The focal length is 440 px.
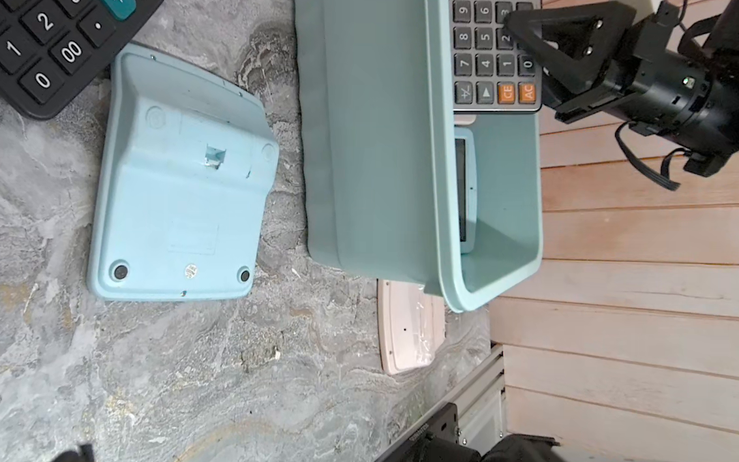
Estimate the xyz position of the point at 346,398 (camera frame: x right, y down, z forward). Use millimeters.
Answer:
(-26, 149, 427)

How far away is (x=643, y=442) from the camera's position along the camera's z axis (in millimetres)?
730

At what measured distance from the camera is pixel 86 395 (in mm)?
227

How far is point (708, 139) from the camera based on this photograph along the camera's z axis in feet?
1.261

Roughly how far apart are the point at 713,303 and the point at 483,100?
49.7 cm

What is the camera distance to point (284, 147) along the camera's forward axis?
14.00 inches

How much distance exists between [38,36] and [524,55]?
34.8 cm

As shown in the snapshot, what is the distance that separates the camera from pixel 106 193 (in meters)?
0.222

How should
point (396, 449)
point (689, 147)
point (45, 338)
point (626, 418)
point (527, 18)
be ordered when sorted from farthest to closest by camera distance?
point (626, 418) > point (396, 449) > point (689, 147) > point (527, 18) > point (45, 338)

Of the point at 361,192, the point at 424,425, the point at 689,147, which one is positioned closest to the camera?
the point at 361,192

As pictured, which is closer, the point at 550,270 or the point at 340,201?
the point at 340,201

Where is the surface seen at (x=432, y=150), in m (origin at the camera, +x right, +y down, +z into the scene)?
(0.036, -0.047, 0.279)

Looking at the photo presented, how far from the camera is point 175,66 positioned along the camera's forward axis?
0.261 metres

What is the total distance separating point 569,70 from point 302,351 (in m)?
0.299

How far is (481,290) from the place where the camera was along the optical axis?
1.041ft

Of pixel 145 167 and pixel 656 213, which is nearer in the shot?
pixel 145 167

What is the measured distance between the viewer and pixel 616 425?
744mm

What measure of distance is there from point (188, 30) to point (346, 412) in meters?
0.340

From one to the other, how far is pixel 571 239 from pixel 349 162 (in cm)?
52.3

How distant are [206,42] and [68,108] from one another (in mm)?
109

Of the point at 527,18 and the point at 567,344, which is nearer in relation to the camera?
the point at 527,18

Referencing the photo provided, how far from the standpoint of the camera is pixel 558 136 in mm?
730

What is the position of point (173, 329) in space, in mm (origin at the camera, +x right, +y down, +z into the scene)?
(-129, 60, 272)
